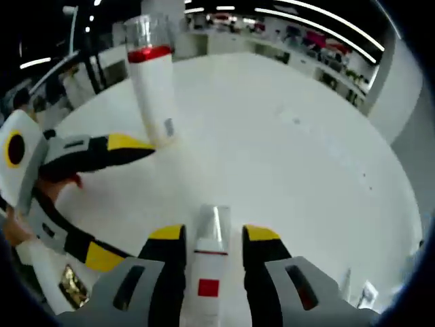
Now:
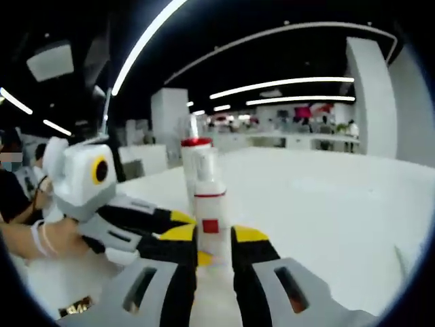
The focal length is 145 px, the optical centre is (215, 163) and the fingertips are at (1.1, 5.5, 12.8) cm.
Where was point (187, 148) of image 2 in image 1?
[136, 64]
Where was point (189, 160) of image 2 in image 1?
[138, 78]
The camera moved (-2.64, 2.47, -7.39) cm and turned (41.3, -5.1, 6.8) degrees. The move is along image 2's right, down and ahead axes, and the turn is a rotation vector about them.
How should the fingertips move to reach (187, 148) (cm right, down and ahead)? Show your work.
In image 1: (136, 64)
Lens distortion: too large to triangulate
Depth by eye ≈ 21.2 cm
Right of the camera ≈ -4.2 cm
Down from the camera ≈ -2.3 cm
Offset = (right, down, depth) − fingertips = (-4.2, -2.3, 21.2) − (1.1, 5.5, 12.8) = (-5.3, -7.8, 8.4) cm
Would the fingertips close on that exact spot? no
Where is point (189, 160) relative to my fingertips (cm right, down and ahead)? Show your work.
In image 1: (138, 78)
Lens distortion: too large to triangulate
Depth by eye ≈ 21.5 cm
Right of the camera ≈ -4.0 cm
Down from the camera ≈ -0.5 cm
Offset = (right, down, depth) − fingertips = (-4.0, -0.5, 21.5) − (1.1, 5.5, 12.8) = (-5.1, -6.0, 8.7) cm
Would the fingertips close on that exact spot? no
